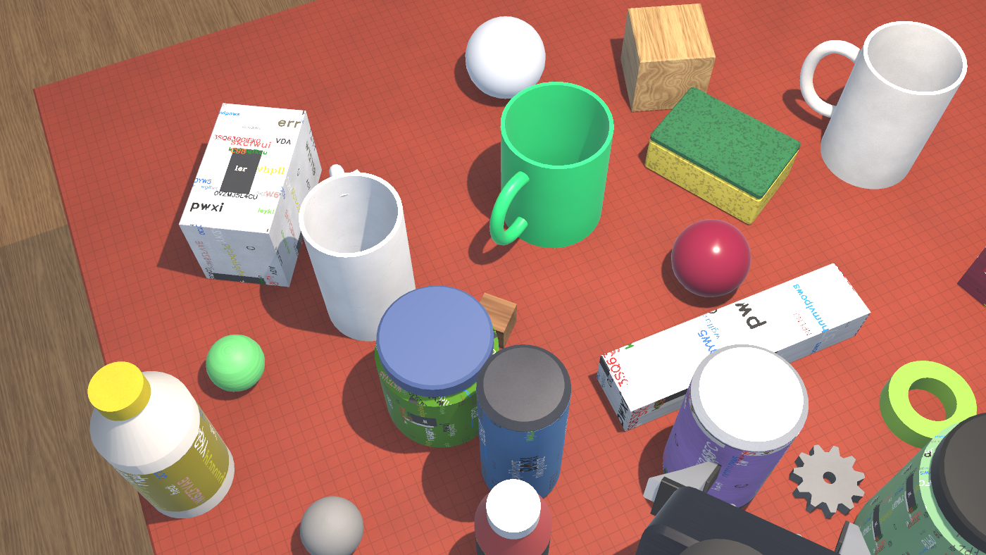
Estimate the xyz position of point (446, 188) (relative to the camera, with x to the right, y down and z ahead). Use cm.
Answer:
(-3.8, -7.2, 76.2)

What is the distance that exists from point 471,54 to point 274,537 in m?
0.40

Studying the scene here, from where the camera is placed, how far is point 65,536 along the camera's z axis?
1.32 m

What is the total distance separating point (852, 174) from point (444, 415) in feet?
1.27

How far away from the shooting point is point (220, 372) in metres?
0.64

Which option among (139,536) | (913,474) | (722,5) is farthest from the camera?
(139,536)

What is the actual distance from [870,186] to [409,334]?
404mm

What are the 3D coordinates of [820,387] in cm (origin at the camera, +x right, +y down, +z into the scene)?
(23.1, 7.8, 66.8)

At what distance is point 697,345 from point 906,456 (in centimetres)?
15.8

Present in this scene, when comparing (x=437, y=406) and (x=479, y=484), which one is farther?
(x=479, y=484)

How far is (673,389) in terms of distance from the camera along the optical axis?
0.63 meters

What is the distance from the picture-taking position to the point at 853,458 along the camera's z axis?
62.9 cm

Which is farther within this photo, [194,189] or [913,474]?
[194,189]

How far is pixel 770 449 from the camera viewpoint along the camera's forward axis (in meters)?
0.52

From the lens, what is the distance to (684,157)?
2.394ft

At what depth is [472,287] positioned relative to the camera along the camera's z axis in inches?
28.13

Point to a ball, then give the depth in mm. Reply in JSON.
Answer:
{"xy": [235, 363], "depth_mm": 642}

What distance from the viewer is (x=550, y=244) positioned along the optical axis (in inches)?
28.62
